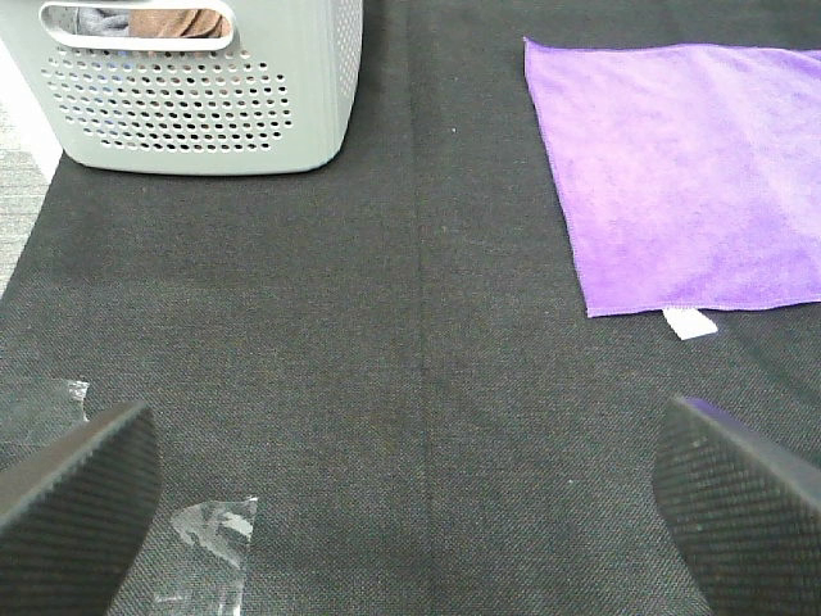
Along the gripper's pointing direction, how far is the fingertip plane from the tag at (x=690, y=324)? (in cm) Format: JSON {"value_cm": 26.3}
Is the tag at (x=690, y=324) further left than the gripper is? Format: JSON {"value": false}
